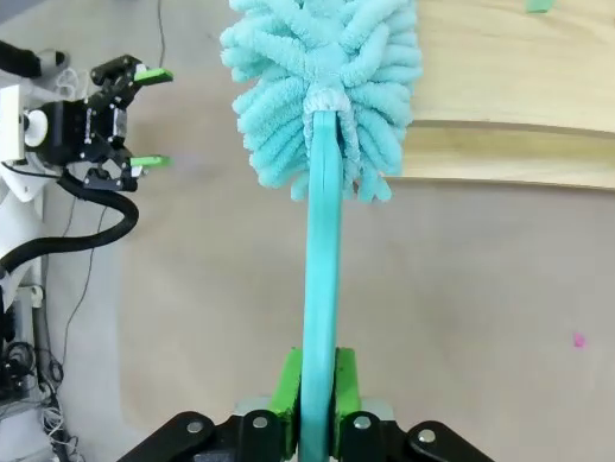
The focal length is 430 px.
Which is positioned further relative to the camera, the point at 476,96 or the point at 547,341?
the point at 547,341

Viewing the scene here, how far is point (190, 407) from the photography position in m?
0.62

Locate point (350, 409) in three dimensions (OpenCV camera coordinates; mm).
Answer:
(12, 48, 108)

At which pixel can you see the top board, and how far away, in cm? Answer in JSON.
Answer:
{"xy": [528, 84], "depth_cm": 19.1}

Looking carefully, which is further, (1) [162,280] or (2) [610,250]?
(1) [162,280]

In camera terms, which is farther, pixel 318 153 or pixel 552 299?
pixel 552 299

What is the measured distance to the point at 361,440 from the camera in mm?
95

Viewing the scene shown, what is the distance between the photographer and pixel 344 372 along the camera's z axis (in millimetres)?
126

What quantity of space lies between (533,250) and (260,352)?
396 mm

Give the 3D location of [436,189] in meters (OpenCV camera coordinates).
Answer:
(0.165, -0.054, 0.530)

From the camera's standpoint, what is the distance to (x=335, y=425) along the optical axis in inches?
4.40

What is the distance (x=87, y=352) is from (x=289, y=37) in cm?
198.9

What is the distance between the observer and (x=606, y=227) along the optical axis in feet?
1.54

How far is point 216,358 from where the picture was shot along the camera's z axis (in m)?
0.60

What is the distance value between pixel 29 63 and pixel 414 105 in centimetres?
204.1

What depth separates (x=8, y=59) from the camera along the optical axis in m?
1.42

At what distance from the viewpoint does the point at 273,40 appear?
12.5 centimetres

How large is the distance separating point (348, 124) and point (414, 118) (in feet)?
0.31
